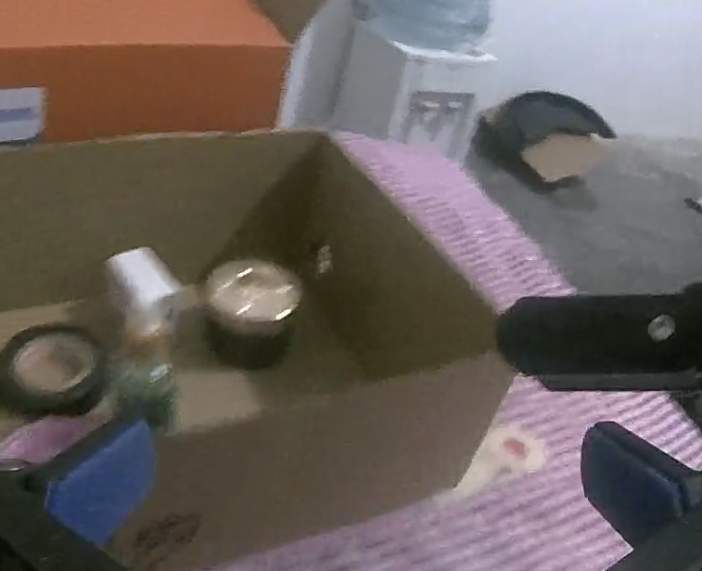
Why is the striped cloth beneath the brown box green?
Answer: The striped cloth isn't green; it's pink and white.
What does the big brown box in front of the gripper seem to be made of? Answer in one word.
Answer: Cardboard
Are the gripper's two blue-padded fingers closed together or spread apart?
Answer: The two blue-padded fingers are spread apart.
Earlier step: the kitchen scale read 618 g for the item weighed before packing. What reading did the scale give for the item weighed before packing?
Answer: The scale read 618 g.
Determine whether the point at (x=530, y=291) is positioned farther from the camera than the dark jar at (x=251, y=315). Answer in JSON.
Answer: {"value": true}
